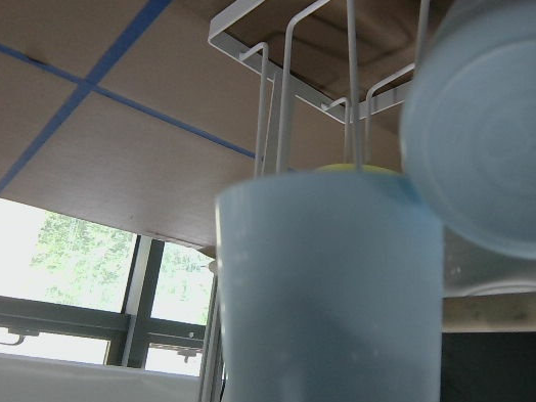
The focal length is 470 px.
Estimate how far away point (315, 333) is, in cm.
10.2
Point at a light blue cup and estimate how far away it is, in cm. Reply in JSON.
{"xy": [329, 257], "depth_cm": 10.3}
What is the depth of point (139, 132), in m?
0.434
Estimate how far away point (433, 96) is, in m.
0.102
